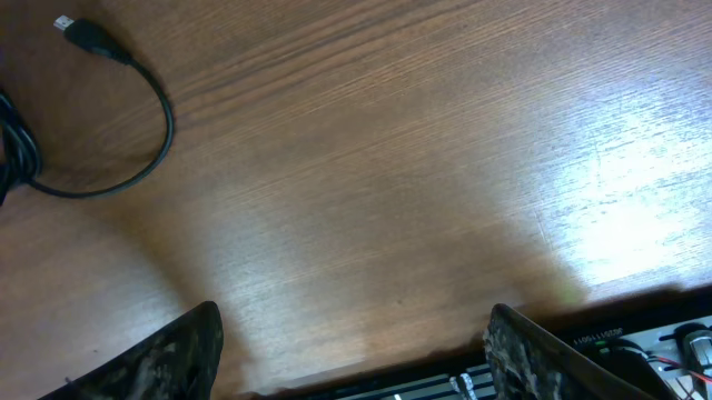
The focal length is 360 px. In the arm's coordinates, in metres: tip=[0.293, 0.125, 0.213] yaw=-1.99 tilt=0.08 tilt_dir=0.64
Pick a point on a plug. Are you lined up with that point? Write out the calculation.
Plug: at (85, 33)
Going straight down, the gripper lands at: (374, 138)
Gap right in the picture: about -0.226 m
Gap up in the picture: about 0.082 m
Picture right, in the arm's axes = (cos(yaw), sin(yaw)) = (cos(-1.99), sin(-1.99)) = (-0.407, -0.913)
Picture up, in the arm's axes = (-sin(yaw), cos(yaw)) = (0.913, -0.407)
Move = gap right * picture right + gap up * picture up = -0.226 * (-0.407, -0.913) + 0.082 * (0.913, -0.407) = (0.167, 0.173) m
Target = tip + move = (0.293, 0.125) + (0.167, 0.173) = (0.460, 0.298) m
Distance to move = sqrt(0.167^2 + 0.173^2) = 0.240 m
Lined up (within 0.02 m)? 0.240 >= 0.02, so no
